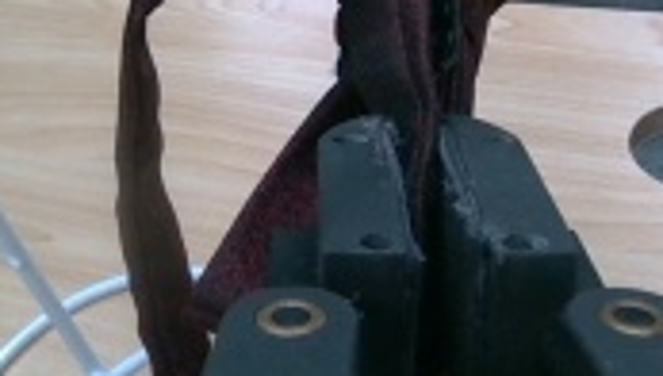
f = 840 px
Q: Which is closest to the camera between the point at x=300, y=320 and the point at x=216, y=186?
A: Between the point at x=300, y=320 and the point at x=216, y=186, the one that comes first in depth is the point at x=300, y=320.
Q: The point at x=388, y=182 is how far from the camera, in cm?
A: In camera coordinates, the point at x=388, y=182 has a depth of 8.9 centimeters.
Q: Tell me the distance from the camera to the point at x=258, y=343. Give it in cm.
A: From where the picture was taken, the point at x=258, y=343 is about 6.9 centimeters away.
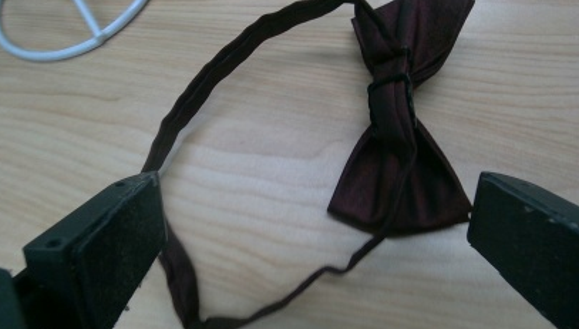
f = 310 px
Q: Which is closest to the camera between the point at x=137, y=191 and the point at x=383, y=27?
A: Between the point at x=137, y=191 and the point at x=383, y=27, the one that comes first in depth is the point at x=137, y=191.
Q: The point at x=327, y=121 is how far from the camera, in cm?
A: In camera coordinates, the point at x=327, y=121 has a depth of 16.2 centimeters.
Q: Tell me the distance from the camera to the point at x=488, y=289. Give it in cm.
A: From where the picture was taken, the point at x=488, y=289 is about 12.7 centimeters away.
